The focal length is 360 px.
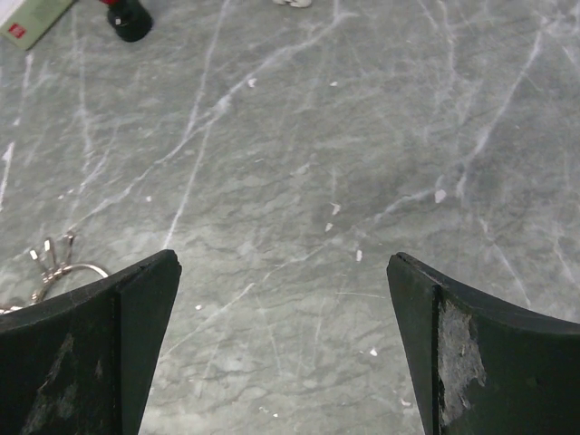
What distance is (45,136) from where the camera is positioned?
1.173ft

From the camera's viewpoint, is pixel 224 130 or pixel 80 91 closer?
pixel 224 130

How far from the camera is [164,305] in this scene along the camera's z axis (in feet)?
0.438

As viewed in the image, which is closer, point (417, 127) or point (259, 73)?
point (417, 127)

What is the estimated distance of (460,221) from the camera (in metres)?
0.256

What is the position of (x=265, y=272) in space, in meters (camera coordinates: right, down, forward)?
(-0.024, 0.044, 0.272)

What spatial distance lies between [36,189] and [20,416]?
0.346m

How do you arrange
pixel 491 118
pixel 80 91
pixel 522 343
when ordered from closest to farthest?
pixel 522 343
pixel 491 118
pixel 80 91

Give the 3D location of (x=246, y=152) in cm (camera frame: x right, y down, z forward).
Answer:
(-4.3, -5.3, 30.7)

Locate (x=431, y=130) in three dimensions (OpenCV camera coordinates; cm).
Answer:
(10.7, -6.6, 28.1)

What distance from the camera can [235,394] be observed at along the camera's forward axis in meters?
0.249

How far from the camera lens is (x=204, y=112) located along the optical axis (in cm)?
32.8

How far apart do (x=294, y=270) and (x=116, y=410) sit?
17.9 cm

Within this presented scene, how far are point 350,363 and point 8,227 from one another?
1.091 ft

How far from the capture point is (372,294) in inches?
9.92

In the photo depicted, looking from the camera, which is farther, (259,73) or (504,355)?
(259,73)

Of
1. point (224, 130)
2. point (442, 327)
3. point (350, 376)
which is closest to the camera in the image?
point (442, 327)

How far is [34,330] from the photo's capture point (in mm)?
64

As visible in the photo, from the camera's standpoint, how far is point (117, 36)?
38.1cm

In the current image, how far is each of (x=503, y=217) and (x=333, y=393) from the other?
170 mm

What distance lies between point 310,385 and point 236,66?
0.282m

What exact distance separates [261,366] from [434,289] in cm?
18.1

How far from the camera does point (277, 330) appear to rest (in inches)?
10.11
